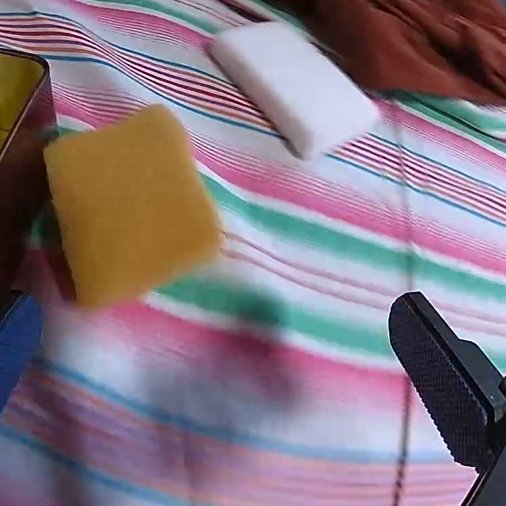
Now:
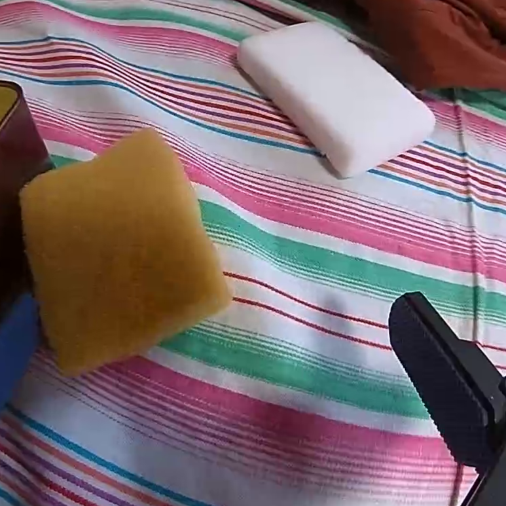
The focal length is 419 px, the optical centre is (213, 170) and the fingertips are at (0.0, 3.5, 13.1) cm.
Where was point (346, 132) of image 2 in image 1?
[308, 120]
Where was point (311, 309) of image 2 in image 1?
[282, 263]
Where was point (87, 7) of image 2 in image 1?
out of view
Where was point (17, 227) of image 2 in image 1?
[44, 190]
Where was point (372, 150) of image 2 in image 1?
[327, 137]
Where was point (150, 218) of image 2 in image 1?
[163, 183]
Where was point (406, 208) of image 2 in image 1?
[354, 187]
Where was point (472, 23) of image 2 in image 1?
[416, 35]
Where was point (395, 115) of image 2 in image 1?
[346, 109]
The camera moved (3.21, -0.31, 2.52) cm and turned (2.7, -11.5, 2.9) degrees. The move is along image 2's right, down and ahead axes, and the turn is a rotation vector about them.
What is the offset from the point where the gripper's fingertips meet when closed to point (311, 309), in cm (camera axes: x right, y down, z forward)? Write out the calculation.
In image 1: (282, 263)
Lens distortion: small
Without the rotation = (282, 263) rotated by (-2.7, 11.5, -2.9) degrees = (380, 284)
Disparity in x = 380 - 311 = 69 px
Pixels from centre = 380 - 213 = 167 px
Depth = (focal length * move right - pixels from centre * move ahead) / disparity = (419 * 3.21 - 167 * 2.52) / 69 = (1344.99 - 420.84) / 69 = 924.15 / 69 = 13.4 cm
Right of the camera ~ 3.3 cm
Down from the camera ~ 4.7 cm
Offset = (right, down, depth) - fingertips = (3.3, 4.7, 13.4) - (0.0, 3.5, 13.1) = (3.3, 1.2, 0.3) cm
If I closed now, would that point be between the fingertips? maybe
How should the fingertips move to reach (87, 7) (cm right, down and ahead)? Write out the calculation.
In image 1: out of view, so can't triangulate
Depth ~ 27.6 cm
Right of the camera ~ -9.1 cm
Down from the camera ~ -11.8 cm
Offset = (right, down, depth) - fingertips = (-9.1, -11.8, 27.6) - (0.0, 3.5, 13.1) = (-9.1, -15.3, 14.5) cm
If I closed now, would that point be between the fingertips? no
